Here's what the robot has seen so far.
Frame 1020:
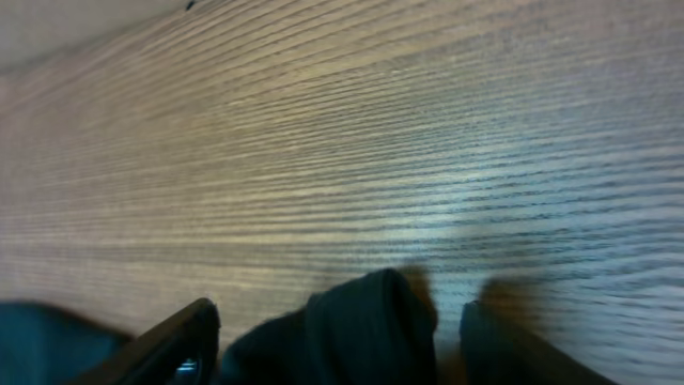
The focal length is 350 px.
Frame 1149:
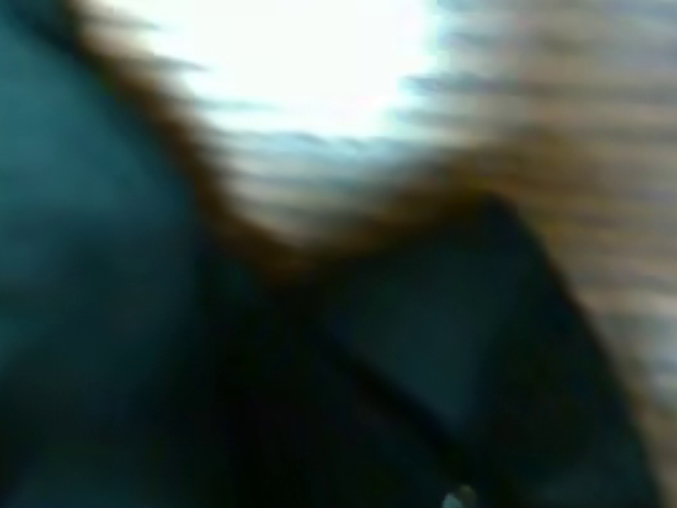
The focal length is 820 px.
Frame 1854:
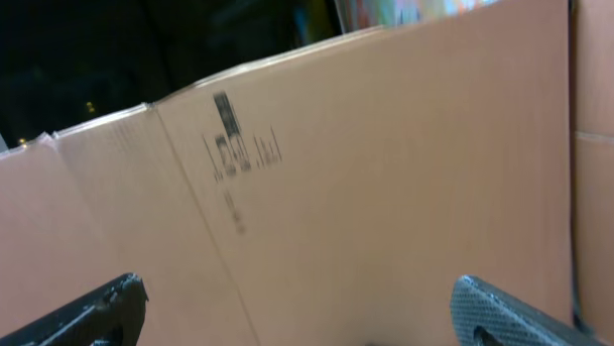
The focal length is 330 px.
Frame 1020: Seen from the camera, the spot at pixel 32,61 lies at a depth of 30.9 centimeters.
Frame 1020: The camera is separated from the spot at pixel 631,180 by 11.2 centimeters.
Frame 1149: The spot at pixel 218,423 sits 11.9 centimeters from the camera.
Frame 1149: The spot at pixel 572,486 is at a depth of 11.5 centimeters.
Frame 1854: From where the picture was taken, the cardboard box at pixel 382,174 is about 55.0 centimeters away.
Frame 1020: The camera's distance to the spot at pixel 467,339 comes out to 9.1 centimeters.
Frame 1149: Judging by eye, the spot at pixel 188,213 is 12.1 centimeters from the camera.
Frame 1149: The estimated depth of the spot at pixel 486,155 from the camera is 11.8 centimeters.
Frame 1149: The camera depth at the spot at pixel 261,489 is 12.1 centimeters.
